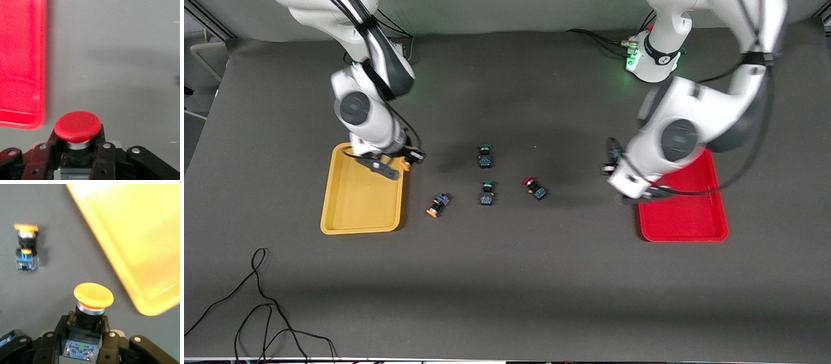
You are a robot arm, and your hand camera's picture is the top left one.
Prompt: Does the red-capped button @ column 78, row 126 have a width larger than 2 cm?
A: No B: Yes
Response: B

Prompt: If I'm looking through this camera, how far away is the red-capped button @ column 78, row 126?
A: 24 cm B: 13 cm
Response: B

